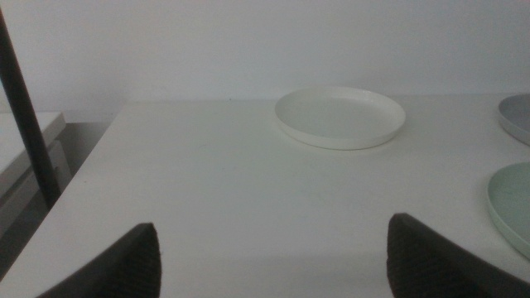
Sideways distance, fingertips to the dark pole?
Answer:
25.8 centimeters to the left
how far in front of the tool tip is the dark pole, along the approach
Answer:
About 28.2 centimeters
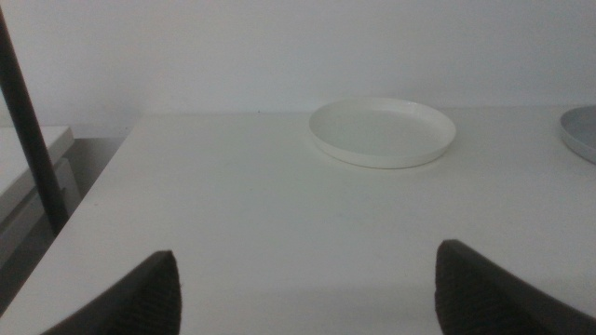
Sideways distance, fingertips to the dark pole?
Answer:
25.8 centimeters to the left
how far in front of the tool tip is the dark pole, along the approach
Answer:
About 28.3 centimeters
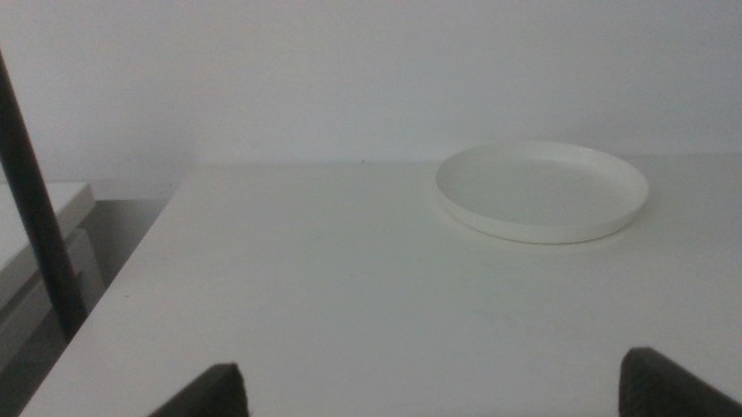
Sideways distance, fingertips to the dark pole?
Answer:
25.7 centimeters to the left
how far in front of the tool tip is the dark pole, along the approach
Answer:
About 28.1 centimeters
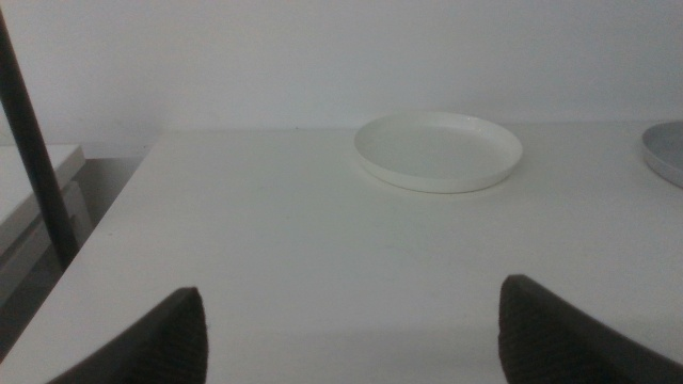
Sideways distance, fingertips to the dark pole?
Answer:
25.7 centimeters to the left
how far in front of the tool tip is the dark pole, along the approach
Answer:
About 28.1 centimeters
